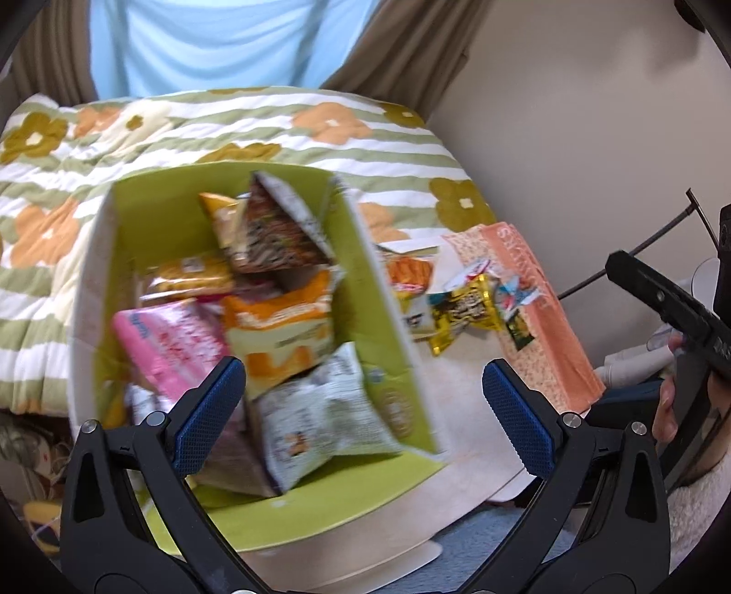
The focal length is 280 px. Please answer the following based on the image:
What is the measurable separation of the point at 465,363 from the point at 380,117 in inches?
40.12

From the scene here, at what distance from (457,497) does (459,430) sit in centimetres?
9.0

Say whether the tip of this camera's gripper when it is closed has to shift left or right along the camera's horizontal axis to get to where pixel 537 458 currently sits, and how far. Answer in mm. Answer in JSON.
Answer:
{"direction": "right", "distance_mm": 52}

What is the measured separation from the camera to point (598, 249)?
2.180ft

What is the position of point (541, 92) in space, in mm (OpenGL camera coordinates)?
(632, 677, -686)

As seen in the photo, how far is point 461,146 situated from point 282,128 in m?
0.77

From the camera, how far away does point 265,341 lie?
0.663ft

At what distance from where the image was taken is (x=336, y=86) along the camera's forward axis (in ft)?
3.47

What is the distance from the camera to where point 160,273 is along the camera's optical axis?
210 millimetres

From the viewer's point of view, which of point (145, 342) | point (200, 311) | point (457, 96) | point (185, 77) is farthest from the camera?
point (457, 96)

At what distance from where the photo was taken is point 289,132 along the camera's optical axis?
781 millimetres

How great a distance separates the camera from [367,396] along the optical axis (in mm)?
249

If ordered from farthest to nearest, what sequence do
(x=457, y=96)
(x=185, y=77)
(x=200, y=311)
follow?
(x=457, y=96) → (x=185, y=77) → (x=200, y=311)

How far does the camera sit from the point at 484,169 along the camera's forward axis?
1023 millimetres

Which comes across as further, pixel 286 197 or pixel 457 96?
pixel 457 96

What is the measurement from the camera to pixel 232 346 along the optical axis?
201mm

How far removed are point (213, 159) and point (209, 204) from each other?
0.55m

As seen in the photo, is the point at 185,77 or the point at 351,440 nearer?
the point at 351,440

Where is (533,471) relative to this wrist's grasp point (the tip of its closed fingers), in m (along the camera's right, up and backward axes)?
(0.053, -0.024, 0.070)

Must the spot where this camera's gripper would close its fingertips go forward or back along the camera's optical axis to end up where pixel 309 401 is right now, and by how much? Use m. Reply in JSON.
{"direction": "forward", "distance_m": 0.074}

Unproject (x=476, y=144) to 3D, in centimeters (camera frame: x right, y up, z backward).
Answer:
(47.3, 58.5, -103.0)

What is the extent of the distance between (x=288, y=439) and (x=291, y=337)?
3.42 inches

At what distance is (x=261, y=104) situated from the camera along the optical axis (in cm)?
79.5

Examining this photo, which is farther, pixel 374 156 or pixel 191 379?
pixel 374 156

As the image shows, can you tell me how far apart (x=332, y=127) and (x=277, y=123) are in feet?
0.64

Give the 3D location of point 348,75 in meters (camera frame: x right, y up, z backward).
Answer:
(-0.072, 0.924, -1.010)

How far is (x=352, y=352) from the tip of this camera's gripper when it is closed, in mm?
133
